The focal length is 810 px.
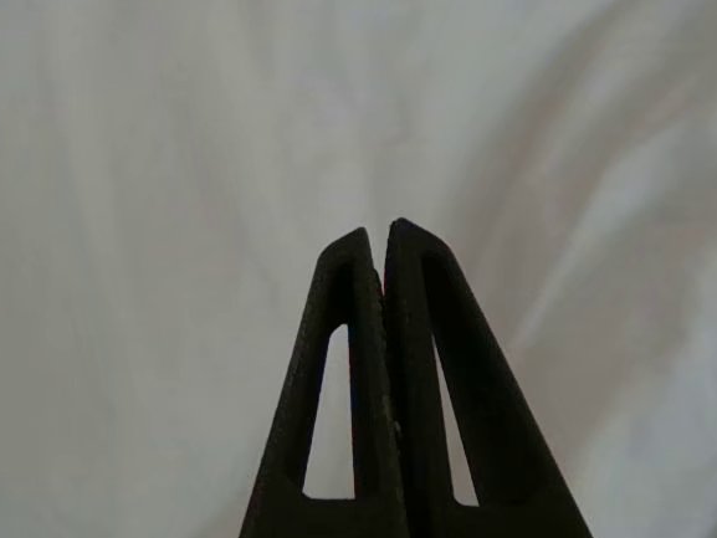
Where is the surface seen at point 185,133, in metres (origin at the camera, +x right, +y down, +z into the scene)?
(-0.064, -0.050, 0.296)

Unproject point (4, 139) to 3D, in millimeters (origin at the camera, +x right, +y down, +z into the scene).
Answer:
(-119, -43, 263)

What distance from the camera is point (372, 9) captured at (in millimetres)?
352

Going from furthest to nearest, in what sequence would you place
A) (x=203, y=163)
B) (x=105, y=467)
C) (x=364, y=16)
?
(x=364, y=16)
(x=203, y=163)
(x=105, y=467)

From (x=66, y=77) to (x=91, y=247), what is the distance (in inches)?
2.54

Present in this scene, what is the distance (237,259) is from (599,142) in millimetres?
191

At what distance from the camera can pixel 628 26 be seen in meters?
0.423

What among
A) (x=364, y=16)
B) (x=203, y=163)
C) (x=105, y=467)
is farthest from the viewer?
(x=364, y=16)

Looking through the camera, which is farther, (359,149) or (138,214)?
(359,149)

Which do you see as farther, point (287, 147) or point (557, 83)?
point (557, 83)

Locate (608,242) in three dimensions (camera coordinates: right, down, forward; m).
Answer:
(0.111, -0.012, 0.371)

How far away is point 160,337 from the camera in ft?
0.874

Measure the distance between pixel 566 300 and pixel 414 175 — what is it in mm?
84

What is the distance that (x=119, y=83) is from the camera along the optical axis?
0.954ft

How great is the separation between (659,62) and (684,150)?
0.051 metres

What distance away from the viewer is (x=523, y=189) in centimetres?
35.7

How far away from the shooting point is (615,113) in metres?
0.397

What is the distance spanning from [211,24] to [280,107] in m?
0.042

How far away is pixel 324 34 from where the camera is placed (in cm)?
33.8

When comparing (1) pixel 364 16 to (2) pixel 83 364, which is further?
(1) pixel 364 16

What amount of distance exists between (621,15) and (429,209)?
175 mm

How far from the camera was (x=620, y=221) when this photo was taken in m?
0.378

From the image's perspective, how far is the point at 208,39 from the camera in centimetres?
31.4
